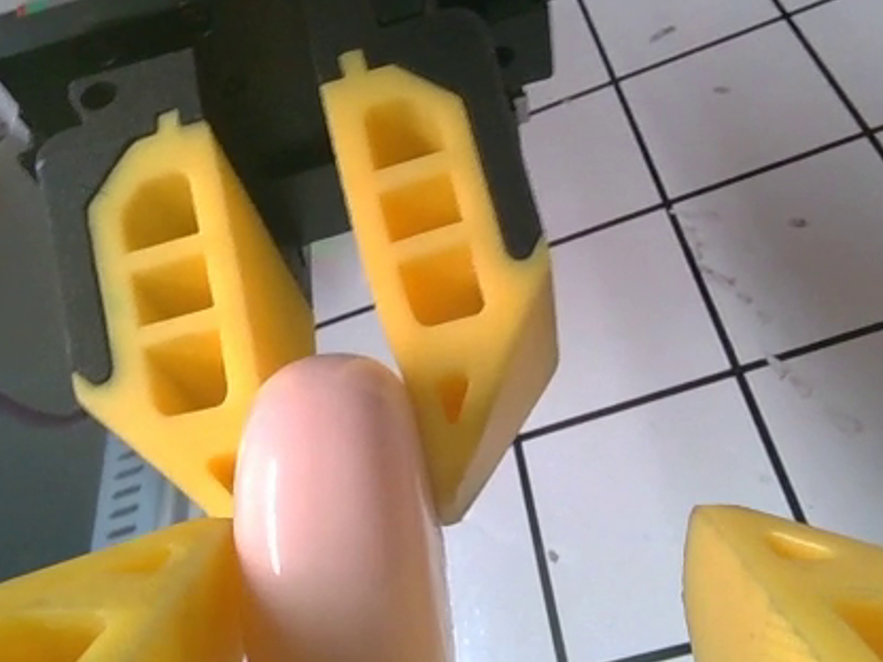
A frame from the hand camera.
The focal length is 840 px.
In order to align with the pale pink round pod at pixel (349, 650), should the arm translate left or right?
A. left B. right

A. left

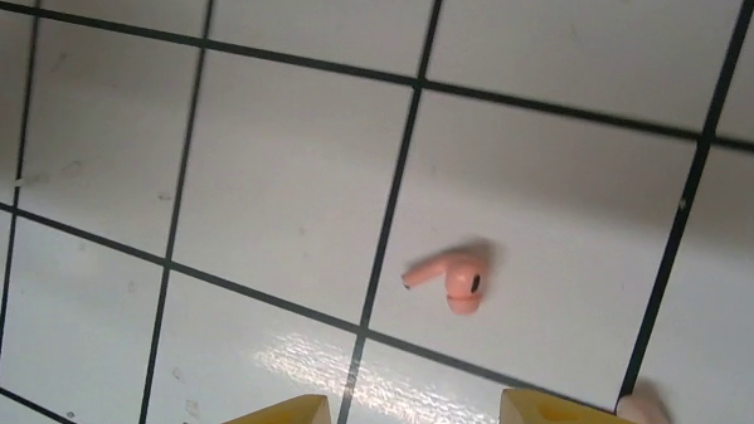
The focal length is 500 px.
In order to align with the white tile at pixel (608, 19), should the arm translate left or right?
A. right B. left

A. right

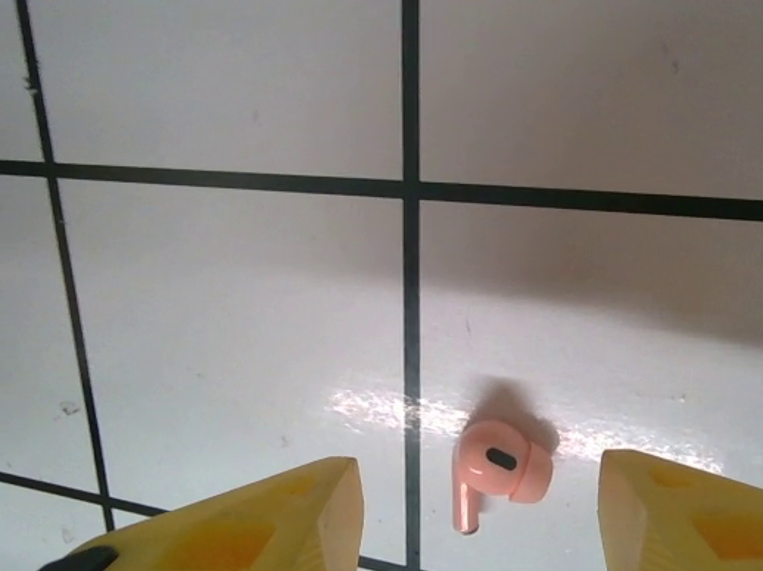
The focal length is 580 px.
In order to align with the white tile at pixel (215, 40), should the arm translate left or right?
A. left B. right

A. left

